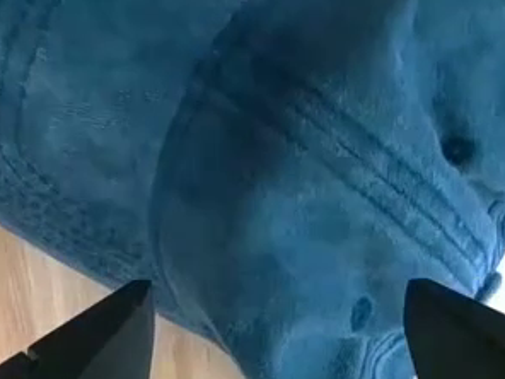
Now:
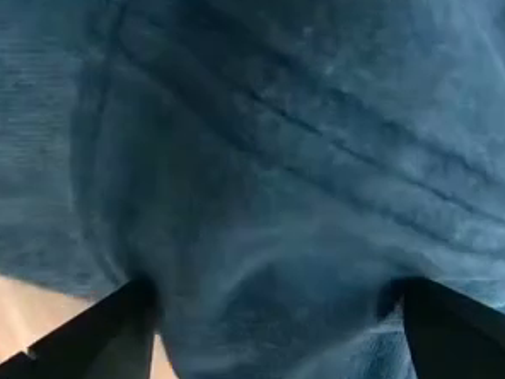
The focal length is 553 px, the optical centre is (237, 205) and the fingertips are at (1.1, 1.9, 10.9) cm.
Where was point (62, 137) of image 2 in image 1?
[159, 138]
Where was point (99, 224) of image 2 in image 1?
[167, 204]
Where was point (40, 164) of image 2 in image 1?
[138, 155]
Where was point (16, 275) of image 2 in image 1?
[78, 255]
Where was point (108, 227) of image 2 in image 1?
[173, 207]
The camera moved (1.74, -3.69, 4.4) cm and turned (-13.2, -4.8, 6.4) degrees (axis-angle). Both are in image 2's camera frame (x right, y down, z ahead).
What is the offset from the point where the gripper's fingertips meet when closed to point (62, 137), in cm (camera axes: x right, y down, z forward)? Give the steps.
Same point in image 1: (159, 138)
Lens distortion: small
With the camera's turn undone = (159, 138) rotated by (13.2, 4.8, -6.4) degrees = (188, 11)
Shift in x = 188 - 62 = 126 px
Pixels from centre = 188 - 237 = -49 px
Depth = (focal length * move right - pixels from centre * move ahead) / shift = (553 * 1.74 - (-49) * 4.4) / 126 = (962.22 - (-215.6)) / 126 = 1177.82 / 126 = 9.3 cm
Right of the camera = (x - centre x) * depth / focal length = (62 - 237) * 9.3 / 553 = -2.9 cm
Down from the camera = (y - centre y) * depth / focal length = (137 - 205) * 9.3 / 553 = -1.1 cm
Offset = (right, down, depth) - fingertips = (-2.9, -1.1, 9.3) - (1.1, 1.9, 10.9) = (-4.0, -3.0, -1.6) cm
Is that point where the fingertips would close? no
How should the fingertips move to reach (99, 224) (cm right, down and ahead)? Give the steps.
Same point in image 1: (167, 204)
Lens distortion: small
With the camera's turn undone = (167, 204) rotated by (13.2, 4.8, -6.4) degrees = (206, 80)
Shift in y = 80 - 224 = -144 px
Pixels from centre = 80 - 205 = -125 px
Depth = (focal length * move down - pixels from centre * move ahead) / shift = (553 * (-3.69) - (-125) * 4.4) / (-144) = (-2040.57 - (-550)) / (-144) = -1490.57 / (-144) = 10.4 cm
Right of the camera = (x - centre x) * depth / focal length = (99 - 237) * 10.4 / 553 = -2.6 cm
Down from the camera = (y - centre y) * depth / focal length = (224 - 205) * 10.4 / 553 = 0.4 cm
Offset = (right, down, depth) - fingertips = (-2.6, 0.4, 10.4) - (1.1, 1.9, 10.9) = (-3.7, -1.5, -0.5) cm
Is that point where the fingertips would close? maybe
